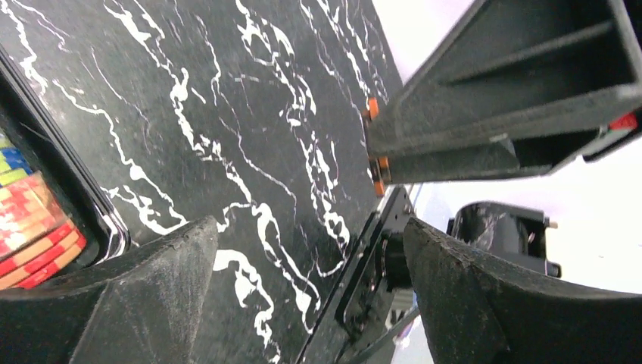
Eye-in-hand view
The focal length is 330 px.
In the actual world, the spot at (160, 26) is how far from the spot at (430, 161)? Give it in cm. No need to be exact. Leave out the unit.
17

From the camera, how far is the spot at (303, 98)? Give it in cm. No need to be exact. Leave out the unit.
29

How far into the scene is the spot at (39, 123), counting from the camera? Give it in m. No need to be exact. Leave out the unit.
0.11

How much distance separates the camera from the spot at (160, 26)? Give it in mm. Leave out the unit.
189

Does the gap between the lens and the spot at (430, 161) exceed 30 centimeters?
no

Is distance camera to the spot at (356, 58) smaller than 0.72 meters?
yes

